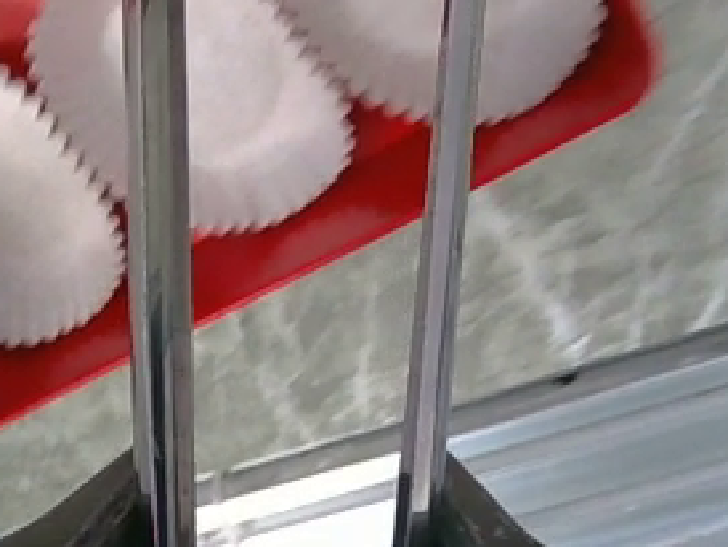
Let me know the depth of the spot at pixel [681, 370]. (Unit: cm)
About 33.9 cm.
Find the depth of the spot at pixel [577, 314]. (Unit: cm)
That's 32.9 cm.
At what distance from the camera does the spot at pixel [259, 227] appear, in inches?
Somewhere near 11.3 in.
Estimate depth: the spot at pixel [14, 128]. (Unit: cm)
It's roughly 27.4 cm from the lens.
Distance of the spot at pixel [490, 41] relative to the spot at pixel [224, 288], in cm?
About 9.7 cm.
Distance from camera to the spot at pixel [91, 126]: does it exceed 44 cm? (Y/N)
N
